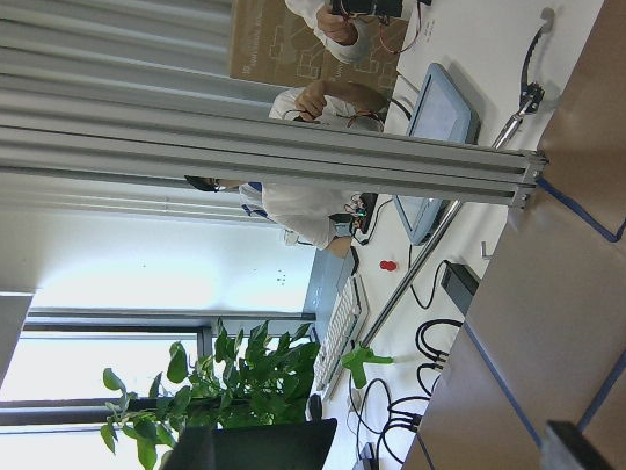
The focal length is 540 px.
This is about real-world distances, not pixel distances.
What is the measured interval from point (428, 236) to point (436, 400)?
0.316 m

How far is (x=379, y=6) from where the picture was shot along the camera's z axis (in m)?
1.137

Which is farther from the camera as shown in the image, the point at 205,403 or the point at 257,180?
the point at 205,403

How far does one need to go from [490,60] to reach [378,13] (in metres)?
0.364

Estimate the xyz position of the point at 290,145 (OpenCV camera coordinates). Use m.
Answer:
(-0.023, -0.090, 0.543)

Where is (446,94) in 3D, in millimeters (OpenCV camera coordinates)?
(235, -246, 941)

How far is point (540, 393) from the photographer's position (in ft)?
1.969

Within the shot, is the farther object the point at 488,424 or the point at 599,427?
the point at 488,424

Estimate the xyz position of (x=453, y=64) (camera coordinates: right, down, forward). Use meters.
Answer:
(0.261, -0.316, 0.994)

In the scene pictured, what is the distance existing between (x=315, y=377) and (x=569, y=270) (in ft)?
3.986

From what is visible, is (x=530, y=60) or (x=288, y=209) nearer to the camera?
(x=530, y=60)

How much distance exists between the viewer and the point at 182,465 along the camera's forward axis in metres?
0.123

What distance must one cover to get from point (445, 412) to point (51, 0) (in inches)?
125.07

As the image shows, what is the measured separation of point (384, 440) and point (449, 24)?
0.836 m

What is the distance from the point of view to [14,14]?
118.14 inches

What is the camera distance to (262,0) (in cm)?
273.3

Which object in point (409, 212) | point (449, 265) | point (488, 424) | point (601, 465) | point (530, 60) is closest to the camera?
point (601, 465)

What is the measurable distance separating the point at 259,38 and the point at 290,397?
6.238ft

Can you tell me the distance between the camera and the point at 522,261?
0.646 meters

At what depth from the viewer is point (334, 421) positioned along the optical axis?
3.573ft

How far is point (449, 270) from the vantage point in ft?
2.956

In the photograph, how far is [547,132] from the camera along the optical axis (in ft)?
2.012

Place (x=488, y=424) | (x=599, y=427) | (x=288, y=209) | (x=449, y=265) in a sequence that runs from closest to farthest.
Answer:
(x=599, y=427) → (x=488, y=424) → (x=449, y=265) → (x=288, y=209)
